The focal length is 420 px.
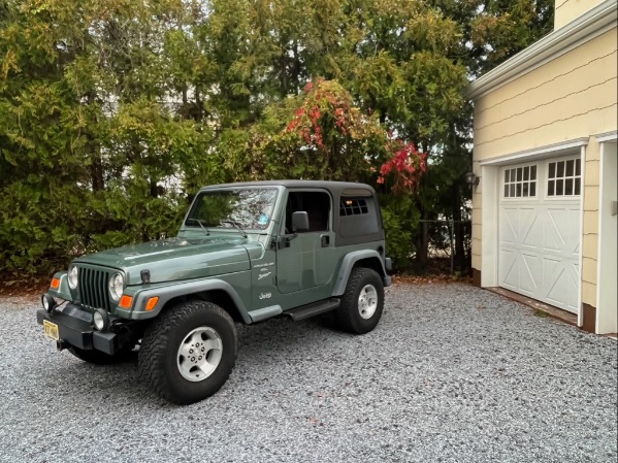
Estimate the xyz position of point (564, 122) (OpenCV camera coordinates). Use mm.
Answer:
(1496, -640, 2445)

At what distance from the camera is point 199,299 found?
10.9 ft

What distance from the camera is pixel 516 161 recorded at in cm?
604

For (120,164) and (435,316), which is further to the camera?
(120,164)

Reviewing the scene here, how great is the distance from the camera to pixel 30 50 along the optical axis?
6.12m

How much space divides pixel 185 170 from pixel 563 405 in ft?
18.8

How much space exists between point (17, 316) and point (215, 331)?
164 inches

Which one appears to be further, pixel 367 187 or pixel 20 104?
pixel 20 104

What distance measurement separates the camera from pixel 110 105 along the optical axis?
6804mm

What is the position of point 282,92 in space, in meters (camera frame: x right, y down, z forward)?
(-0.49, -2.52, 7.56)

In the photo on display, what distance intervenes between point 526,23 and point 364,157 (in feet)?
13.1

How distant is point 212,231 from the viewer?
4112 millimetres

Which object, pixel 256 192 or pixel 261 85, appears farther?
pixel 261 85

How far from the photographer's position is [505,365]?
3.47 m

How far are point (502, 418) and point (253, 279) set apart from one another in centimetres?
208

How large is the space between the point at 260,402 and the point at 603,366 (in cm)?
224

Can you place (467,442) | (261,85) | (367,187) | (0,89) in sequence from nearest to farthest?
(467,442)
(367,187)
(0,89)
(261,85)

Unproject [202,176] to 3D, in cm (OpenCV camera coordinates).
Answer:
(-168, -87, 661)

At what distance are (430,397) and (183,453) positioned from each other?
1.78 m

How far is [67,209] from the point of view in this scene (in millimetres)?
6780

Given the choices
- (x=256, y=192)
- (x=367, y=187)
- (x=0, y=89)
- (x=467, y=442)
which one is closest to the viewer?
(x=467, y=442)

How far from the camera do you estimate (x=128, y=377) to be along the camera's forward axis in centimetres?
362

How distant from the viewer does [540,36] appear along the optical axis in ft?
25.0
